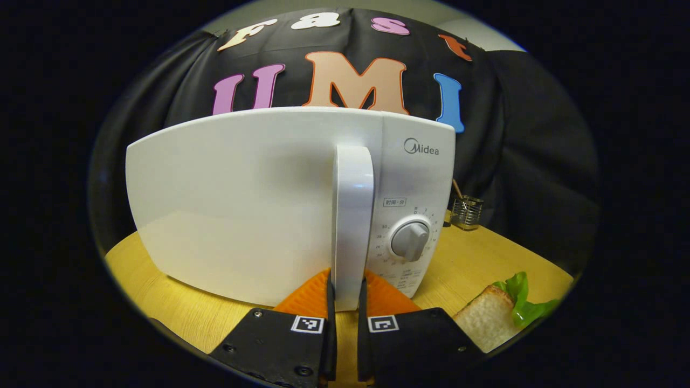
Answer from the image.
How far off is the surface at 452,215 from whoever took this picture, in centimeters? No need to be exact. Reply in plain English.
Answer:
Along the camera's viewing axis, the surface at 452,215 is 47 centimeters out.
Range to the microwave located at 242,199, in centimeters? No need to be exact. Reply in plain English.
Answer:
The depth of the microwave located at 242,199 is 11 centimeters.
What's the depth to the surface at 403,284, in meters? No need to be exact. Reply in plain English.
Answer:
From where the picture was taken, the surface at 403,284 is about 0.16 meters away.
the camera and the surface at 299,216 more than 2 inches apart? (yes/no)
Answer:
yes
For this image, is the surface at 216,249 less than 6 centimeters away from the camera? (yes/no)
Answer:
no
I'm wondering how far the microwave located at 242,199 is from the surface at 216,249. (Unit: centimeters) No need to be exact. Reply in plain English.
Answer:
Straight-line distance, the surface at 216,249 to the microwave located at 242,199: 7 centimeters.
